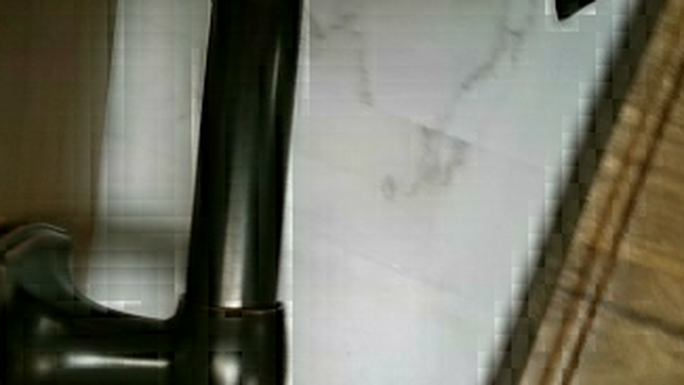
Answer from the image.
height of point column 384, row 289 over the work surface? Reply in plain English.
It's 0.000m up.
